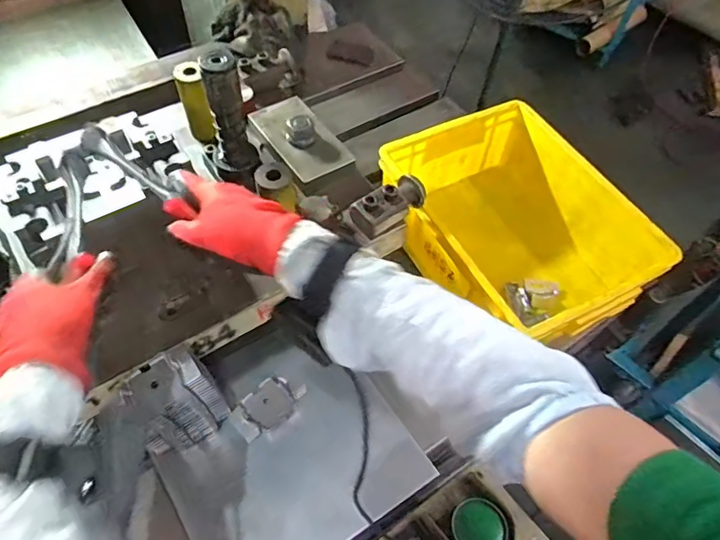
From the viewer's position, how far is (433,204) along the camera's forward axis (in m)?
0.87

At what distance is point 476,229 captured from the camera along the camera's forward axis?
0.84 m

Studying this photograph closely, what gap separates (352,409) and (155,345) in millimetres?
248

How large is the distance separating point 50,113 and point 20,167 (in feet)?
1.15

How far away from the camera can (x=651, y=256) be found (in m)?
0.67

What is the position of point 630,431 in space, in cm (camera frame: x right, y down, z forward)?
(16.0, 9.5, 30.0)

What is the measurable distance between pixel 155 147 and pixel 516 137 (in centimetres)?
57.5

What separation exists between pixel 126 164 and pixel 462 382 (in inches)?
14.07

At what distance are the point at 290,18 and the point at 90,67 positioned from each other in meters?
0.45

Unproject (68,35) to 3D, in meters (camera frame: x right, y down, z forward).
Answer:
(-0.664, -0.536, 1.159)

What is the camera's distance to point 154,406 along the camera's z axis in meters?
0.49

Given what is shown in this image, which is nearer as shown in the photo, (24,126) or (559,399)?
(559,399)

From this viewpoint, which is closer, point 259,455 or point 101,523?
point 101,523

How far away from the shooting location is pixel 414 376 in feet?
1.22

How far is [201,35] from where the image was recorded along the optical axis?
1.18 m

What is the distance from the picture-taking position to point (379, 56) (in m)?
1.05

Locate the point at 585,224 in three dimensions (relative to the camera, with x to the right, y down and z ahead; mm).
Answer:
(337, -68, 760)

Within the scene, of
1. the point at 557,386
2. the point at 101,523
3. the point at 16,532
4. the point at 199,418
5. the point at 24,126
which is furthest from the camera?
the point at 24,126

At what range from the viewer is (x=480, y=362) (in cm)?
34.3

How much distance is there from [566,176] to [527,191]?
119mm

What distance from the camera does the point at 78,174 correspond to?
0.47m

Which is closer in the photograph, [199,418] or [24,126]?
[199,418]

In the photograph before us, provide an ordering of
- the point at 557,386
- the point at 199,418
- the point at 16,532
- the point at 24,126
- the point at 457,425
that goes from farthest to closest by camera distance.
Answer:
the point at 24,126, the point at 199,418, the point at 457,425, the point at 557,386, the point at 16,532
